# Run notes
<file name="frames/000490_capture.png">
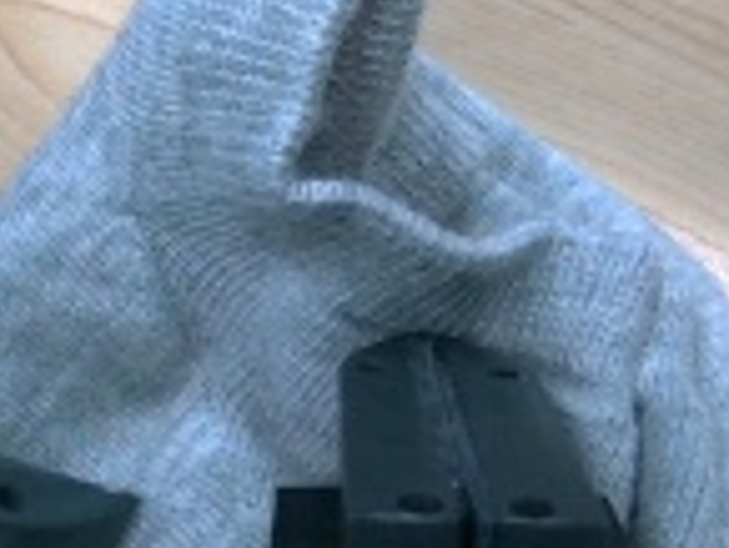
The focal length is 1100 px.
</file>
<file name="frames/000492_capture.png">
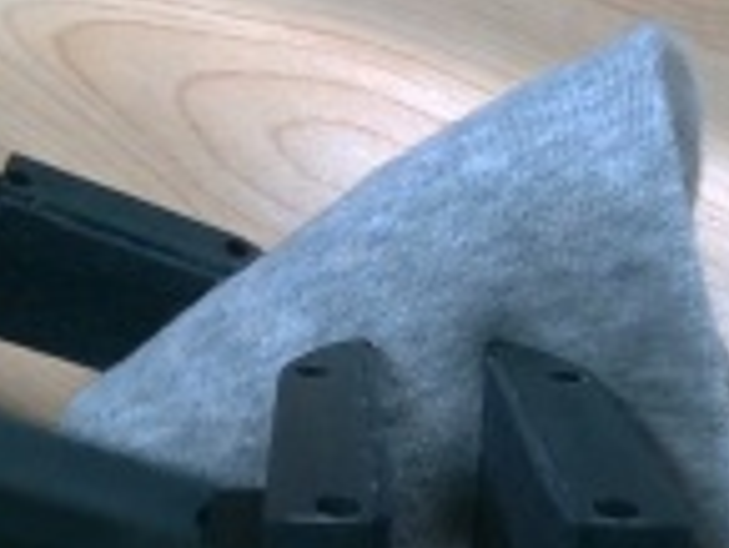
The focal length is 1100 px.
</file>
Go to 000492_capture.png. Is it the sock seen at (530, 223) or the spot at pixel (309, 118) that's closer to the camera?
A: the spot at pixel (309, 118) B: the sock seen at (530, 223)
B
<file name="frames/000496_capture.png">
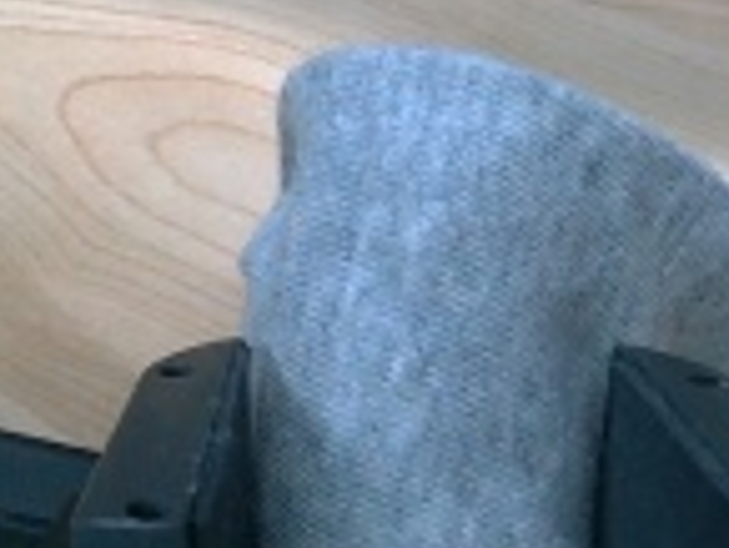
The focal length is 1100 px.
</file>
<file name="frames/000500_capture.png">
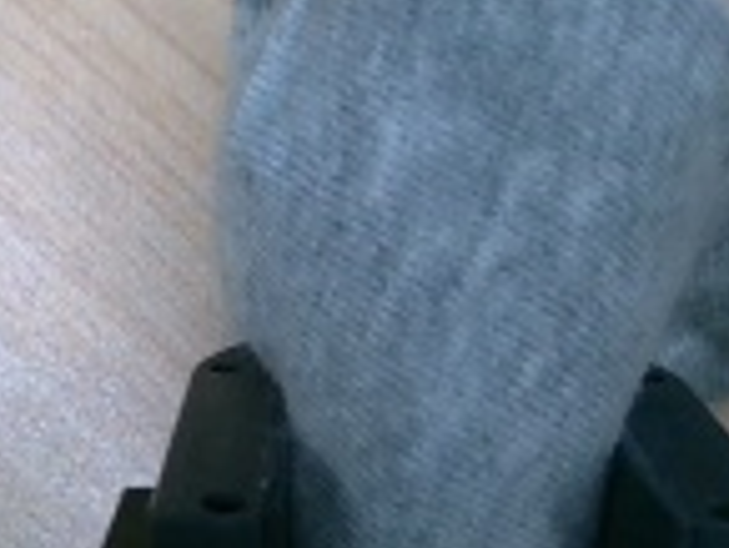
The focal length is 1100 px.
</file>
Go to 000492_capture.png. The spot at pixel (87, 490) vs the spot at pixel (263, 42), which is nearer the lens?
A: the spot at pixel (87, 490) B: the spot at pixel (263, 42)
A
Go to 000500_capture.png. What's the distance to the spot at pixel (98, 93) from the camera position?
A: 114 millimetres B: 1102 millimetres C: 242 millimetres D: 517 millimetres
A
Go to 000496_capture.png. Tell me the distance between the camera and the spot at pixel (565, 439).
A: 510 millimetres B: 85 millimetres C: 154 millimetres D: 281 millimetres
B
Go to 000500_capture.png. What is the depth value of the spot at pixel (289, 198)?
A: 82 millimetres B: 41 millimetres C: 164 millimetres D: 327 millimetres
A
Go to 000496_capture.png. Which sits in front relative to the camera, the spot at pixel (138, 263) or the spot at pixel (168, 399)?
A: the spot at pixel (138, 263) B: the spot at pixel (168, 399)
B
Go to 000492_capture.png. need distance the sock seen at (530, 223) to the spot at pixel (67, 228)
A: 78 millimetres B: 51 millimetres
B
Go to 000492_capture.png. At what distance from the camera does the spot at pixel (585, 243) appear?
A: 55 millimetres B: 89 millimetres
B
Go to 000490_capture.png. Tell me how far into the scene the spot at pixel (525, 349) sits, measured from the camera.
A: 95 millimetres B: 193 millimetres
A
